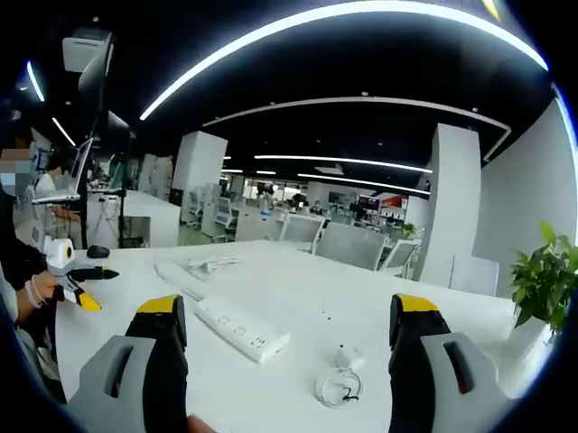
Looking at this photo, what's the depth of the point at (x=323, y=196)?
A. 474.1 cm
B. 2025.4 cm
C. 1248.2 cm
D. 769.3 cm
A
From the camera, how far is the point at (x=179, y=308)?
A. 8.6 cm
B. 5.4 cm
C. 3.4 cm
A
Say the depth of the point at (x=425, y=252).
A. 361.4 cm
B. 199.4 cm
B
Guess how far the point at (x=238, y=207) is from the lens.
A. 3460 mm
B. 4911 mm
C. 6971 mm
A
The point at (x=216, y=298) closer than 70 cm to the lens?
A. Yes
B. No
A
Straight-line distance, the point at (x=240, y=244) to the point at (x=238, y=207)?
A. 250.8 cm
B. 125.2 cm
A
